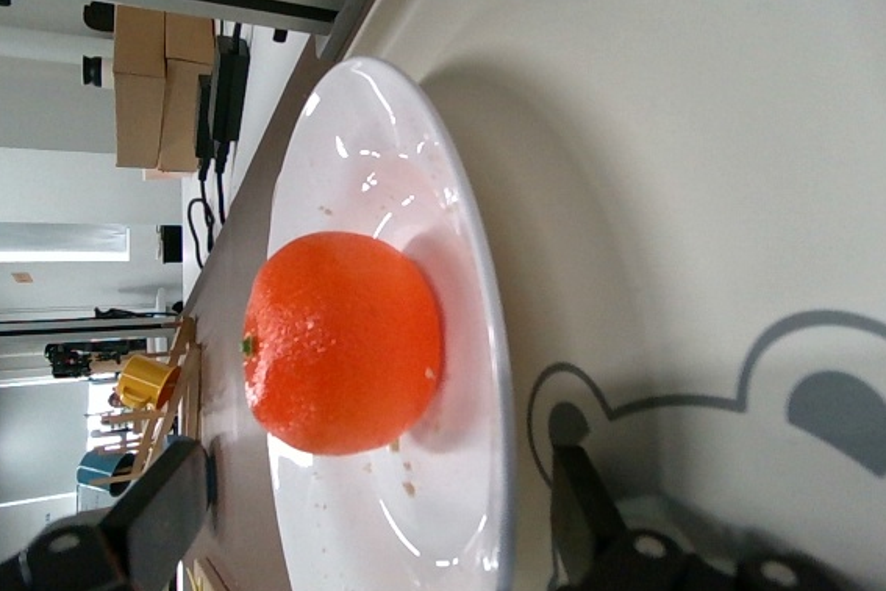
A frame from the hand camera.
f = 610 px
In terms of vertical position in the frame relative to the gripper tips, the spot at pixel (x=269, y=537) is further down.
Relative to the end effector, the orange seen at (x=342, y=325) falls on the left.
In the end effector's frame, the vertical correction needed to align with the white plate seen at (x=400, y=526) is 2 inches down.
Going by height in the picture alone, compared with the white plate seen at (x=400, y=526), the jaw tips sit higher.
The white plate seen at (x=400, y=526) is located 3 inches from the end effector's fingertips.
